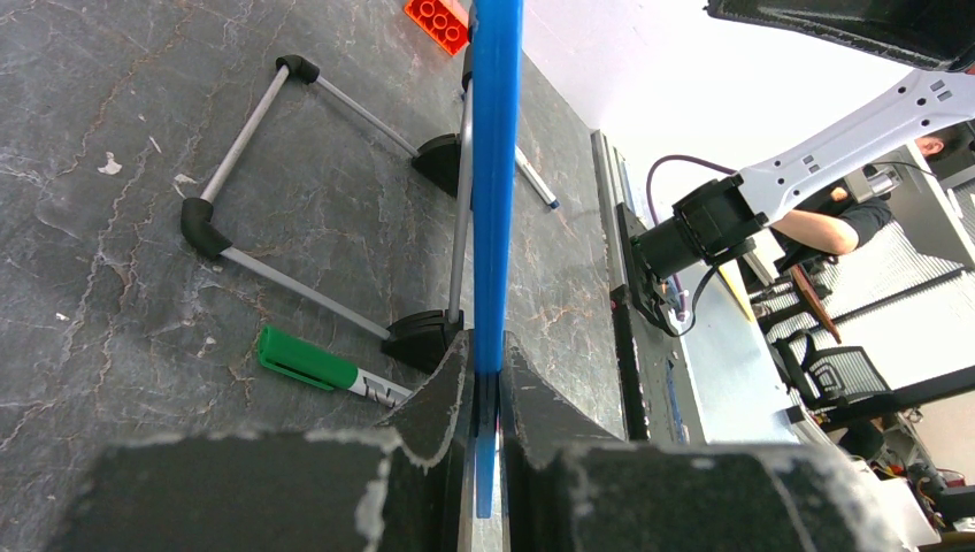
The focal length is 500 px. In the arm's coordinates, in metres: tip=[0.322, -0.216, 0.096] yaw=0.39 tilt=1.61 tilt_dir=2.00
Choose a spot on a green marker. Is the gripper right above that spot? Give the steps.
Green marker: pixel (289, 355)
Where the gripper would land: (332, 437)
Gap right in the image: about -0.029 m
Gap up in the image: about 0.022 m
Image right, in the arm's axes = (cos(yaw), sin(yaw)) = (cos(0.39), sin(0.39)) = (0.925, 0.380)
Image up, in the arm's axes = (-sin(yaw), cos(yaw)) = (-0.380, 0.925)
Move = gap right * image right + gap up * image up = -0.029 * (0.925, 0.380) + 0.022 * (-0.380, 0.925) = (-0.035, 0.009) m
Goal = tip + move = (0.322, -0.216) + (-0.035, 0.009) = (0.287, -0.207) m
Distance to move = sqrt((-0.035)^2 + 0.009^2) = 0.036 m
Lined up (within 0.02 m)? 0.036 >= 0.02, so no
